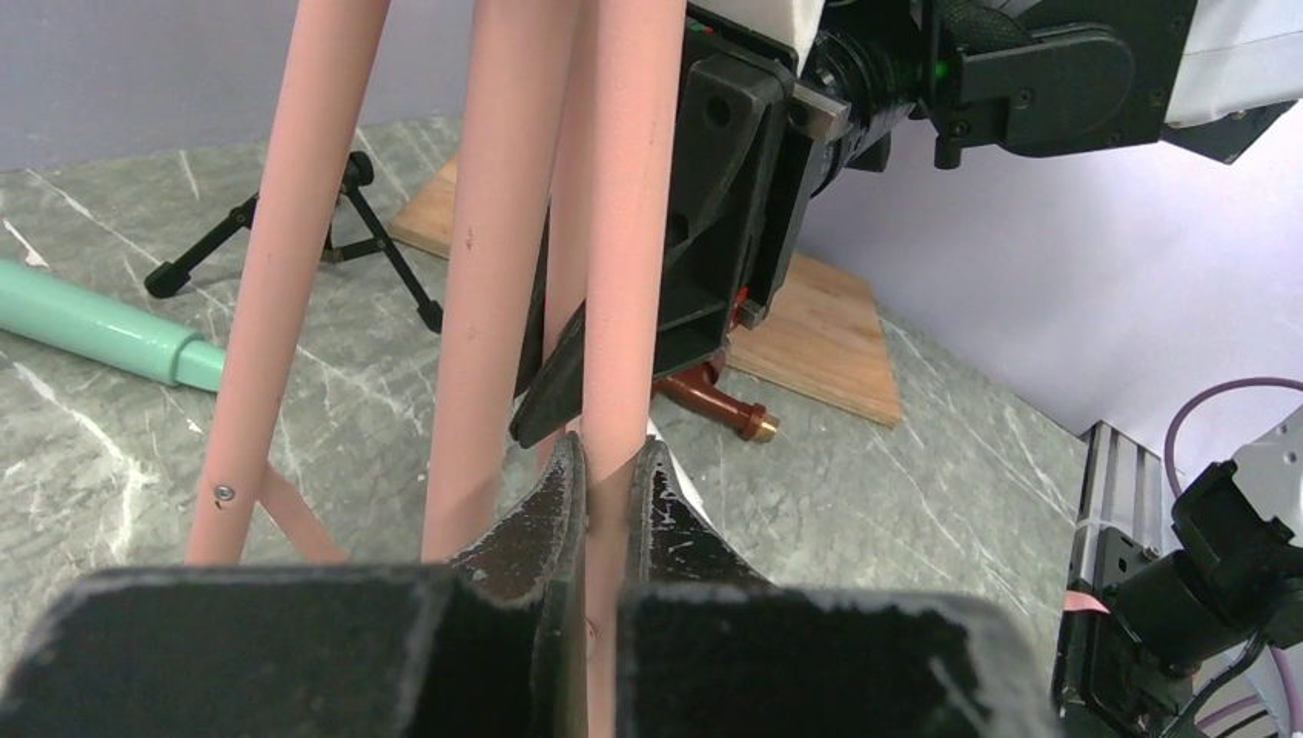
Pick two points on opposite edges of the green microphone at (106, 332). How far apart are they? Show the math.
Actual span ≈ 3.3 cm
Opposite edges: (97, 361), (118, 300)
Apparent span = √((118 - 97)² + (361 - 300)²) = 65 px
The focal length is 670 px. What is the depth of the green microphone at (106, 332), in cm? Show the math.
Distance from the camera = focal length · actual span / apparent span = 670 · 3.3 / 65 = 34.0 cm
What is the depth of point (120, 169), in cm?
46.0
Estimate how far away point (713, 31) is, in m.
0.180
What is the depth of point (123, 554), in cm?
28.8
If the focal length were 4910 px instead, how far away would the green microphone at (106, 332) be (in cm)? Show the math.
Distance from the camera = focal length · actual span / apparent span = 4910 · 3.3 / 65 = 249.3 cm
